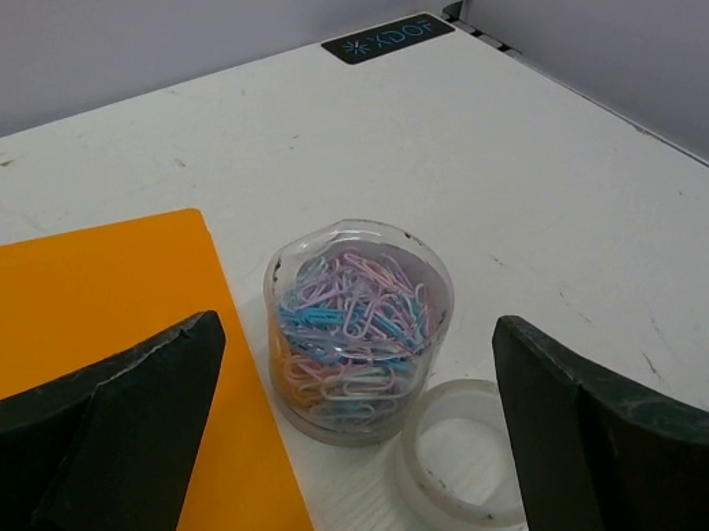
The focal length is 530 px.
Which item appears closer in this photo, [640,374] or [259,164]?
[640,374]

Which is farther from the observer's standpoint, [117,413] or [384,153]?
[384,153]

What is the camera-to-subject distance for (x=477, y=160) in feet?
0.98

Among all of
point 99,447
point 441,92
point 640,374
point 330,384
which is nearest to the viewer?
point 99,447

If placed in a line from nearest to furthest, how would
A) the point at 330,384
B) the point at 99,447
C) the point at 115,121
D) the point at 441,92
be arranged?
1. the point at 99,447
2. the point at 330,384
3. the point at 115,121
4. the point at 441,92

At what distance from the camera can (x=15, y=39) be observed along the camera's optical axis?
0.26 m

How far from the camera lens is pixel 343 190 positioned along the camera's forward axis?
0.891ft

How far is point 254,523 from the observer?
160 millimetres

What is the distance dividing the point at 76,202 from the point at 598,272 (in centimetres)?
24.6

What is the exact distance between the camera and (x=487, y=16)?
0.46 meters

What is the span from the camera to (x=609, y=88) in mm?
404

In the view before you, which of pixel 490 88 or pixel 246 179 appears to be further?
pixel 490 88

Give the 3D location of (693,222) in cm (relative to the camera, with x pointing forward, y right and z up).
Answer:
(28.0, 18.5, 2.3)

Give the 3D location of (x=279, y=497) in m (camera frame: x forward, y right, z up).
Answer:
(0.166, -0.023, -0.072)

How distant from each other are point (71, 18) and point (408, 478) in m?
0.27

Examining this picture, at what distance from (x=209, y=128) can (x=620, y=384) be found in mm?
259

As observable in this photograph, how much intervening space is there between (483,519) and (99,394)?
0.12 meters

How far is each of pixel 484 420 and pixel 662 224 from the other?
0.16 m

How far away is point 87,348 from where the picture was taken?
19.6 cm

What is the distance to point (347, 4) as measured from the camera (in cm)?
38.2

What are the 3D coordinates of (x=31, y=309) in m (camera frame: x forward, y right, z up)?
(0.205, -0.122, -0.017)

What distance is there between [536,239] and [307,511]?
168 millimetres

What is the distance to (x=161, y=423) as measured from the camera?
0.362ft
